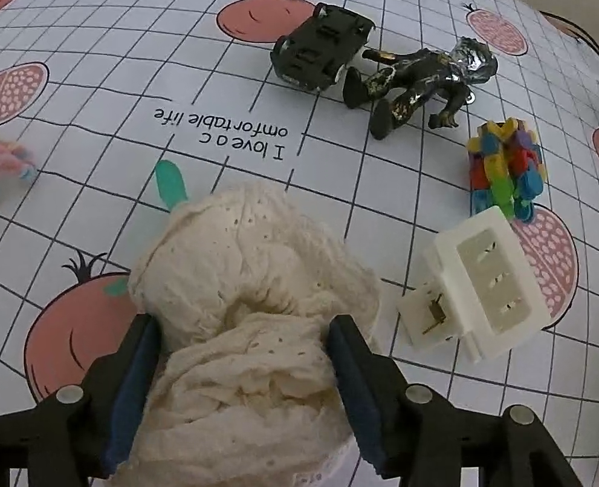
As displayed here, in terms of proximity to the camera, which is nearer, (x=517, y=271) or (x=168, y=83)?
(x=517, y=271)

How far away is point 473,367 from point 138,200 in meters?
0.16

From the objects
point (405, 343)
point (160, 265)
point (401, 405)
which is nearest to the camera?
point (401, 405)

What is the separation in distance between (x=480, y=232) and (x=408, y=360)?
55mm

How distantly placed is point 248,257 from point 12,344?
0.10m

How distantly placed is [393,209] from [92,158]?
140 mm

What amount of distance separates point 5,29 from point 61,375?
279mm

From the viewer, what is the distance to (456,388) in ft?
0.43

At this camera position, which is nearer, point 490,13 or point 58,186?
point 58,186

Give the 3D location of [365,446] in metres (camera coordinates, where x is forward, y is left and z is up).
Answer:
(0.074, -0.016, -0.045)

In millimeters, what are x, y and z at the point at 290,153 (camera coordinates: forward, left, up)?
(165, 4, 41)

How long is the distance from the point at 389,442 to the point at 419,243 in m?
0.10

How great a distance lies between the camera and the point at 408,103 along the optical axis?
163 mm

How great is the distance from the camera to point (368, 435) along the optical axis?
7.4 centimetres

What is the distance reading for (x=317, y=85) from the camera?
0.16 meters

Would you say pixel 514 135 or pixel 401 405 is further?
pixel 514 135

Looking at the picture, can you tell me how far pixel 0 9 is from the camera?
204 millimetres

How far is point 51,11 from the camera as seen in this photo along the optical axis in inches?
7.96

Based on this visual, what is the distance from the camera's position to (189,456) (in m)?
0.08

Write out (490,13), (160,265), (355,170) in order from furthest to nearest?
(490,13), (355,170), (160,265)

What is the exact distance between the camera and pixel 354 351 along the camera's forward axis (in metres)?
0.09

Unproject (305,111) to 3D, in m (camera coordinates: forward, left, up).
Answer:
(0.177, -0.004, 0.065)

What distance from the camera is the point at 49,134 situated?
0.505 ft
